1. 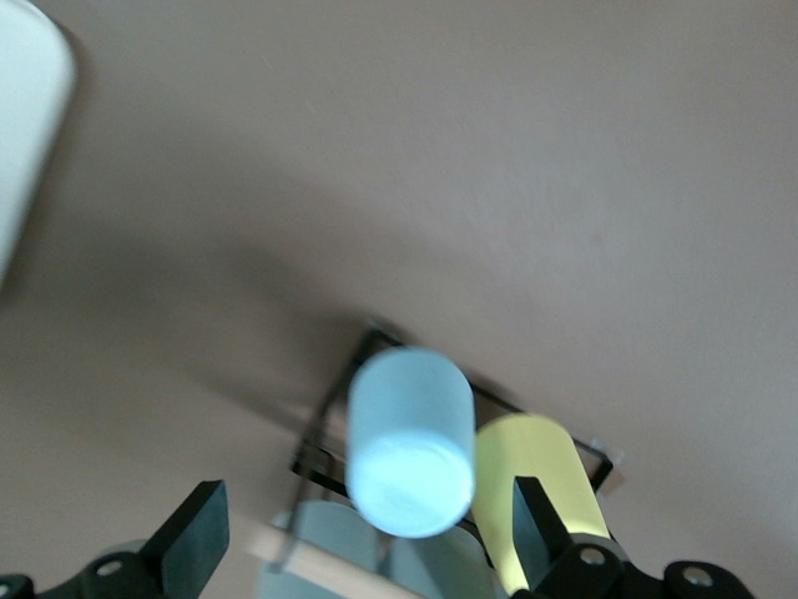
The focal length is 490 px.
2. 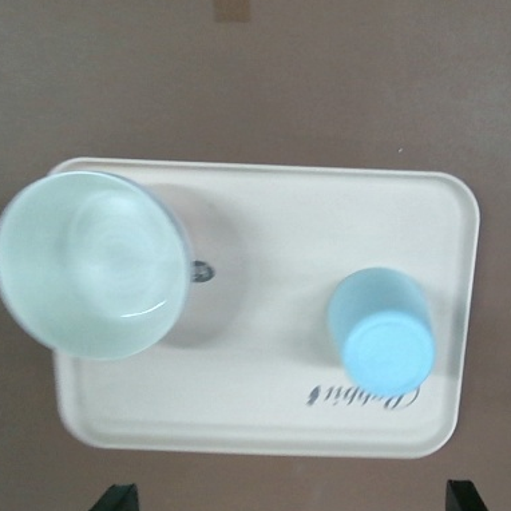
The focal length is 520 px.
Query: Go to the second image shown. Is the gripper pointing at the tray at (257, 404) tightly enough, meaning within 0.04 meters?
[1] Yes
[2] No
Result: [2]
